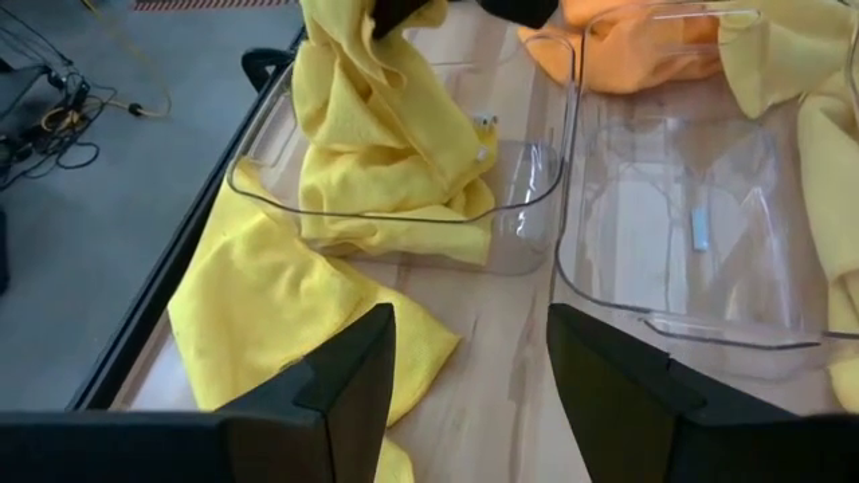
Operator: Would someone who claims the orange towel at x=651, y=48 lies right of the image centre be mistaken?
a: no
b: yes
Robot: a: no
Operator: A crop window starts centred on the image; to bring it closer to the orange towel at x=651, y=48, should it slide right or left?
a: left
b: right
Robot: b: right
